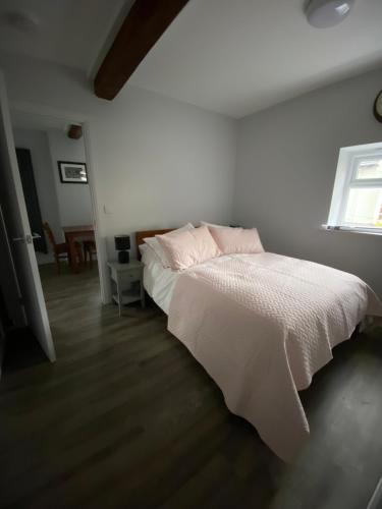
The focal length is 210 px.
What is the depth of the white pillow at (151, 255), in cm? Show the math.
Endpoints: (145, 243), (158, 262)
Physical size ~ 27.3 cm
Size in pixels = sqrt((158 - 145)**2 + (262 - 243)**2) = 23 px
Distance = focal length * physical size / size in pixels = 210 * 27.3 / 23 = 249.3 cm
